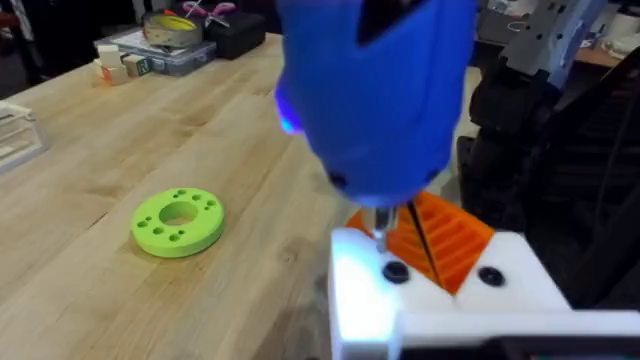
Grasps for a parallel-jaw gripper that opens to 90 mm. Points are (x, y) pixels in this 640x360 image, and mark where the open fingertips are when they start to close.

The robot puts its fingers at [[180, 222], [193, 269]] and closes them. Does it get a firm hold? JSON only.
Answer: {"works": true}

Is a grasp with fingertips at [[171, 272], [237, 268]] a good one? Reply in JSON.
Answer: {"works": false, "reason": "misses"}

